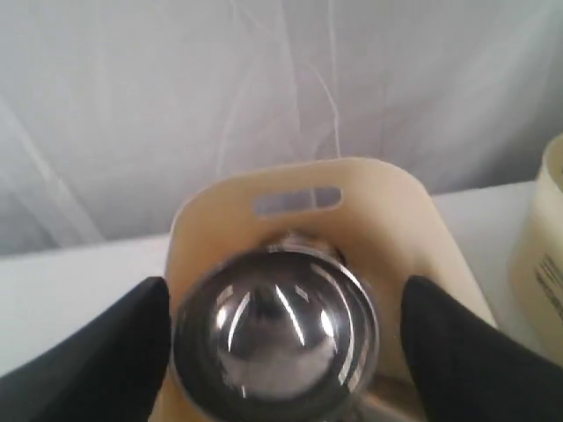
Please estimate how far the circle-marked cream bin at [537, 261] lies ahead of the gripper tips along its pointing axis.
=> About 19.5 cm.
Tell me the sideways offset of the circle-marked cream bin at [537, 261] relative to the end effector.
=> 19.5 cm right.
